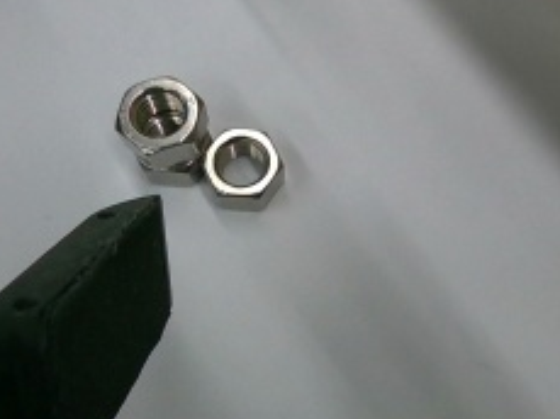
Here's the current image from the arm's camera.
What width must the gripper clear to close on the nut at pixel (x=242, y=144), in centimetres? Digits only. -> 2.1
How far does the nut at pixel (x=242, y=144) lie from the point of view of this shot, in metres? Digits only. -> 0.151
